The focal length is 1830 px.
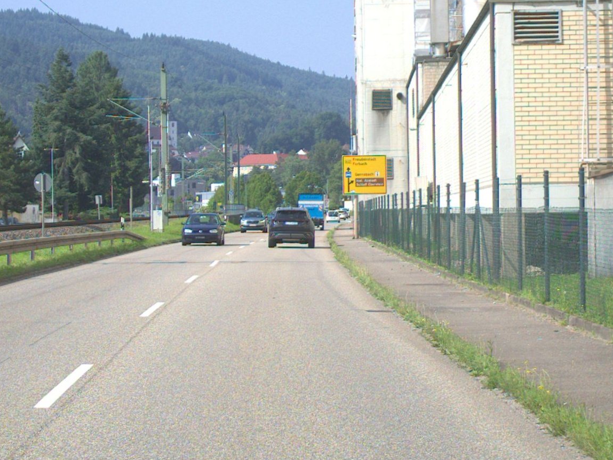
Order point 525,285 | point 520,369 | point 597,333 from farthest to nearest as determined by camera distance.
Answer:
point 525,285 → point 597,333 → point 520,369

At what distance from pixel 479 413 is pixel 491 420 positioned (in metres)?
0.52

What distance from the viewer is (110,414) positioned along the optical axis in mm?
13761

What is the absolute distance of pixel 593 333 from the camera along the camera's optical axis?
2153cm

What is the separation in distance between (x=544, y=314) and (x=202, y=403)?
38.0 ft

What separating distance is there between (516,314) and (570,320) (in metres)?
2.53

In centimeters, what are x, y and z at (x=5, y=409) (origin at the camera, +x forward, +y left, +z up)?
(1415, 234, -139)

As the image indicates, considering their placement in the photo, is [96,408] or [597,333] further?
[597,333]

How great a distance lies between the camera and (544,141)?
106 feet

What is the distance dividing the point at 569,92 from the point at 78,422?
20.5 m

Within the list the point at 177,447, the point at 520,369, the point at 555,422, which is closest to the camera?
the point at 177,447

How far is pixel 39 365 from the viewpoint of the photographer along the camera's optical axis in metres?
18.3

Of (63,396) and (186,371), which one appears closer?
(63,396)

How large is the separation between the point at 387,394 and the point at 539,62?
1756cm

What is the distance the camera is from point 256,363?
1868 cm

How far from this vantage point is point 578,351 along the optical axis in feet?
63.1

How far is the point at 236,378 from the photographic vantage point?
17.0 m

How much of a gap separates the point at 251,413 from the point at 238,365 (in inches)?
172

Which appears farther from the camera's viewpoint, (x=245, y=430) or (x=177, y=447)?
(x=245, y=430)

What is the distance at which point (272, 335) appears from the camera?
75.2 feet

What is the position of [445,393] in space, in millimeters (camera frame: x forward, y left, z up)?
(15854, -1202, -1402)

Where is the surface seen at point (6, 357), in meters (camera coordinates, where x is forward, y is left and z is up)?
(18.86, 3.11, -1.31)

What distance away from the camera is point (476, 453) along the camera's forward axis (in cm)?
1195
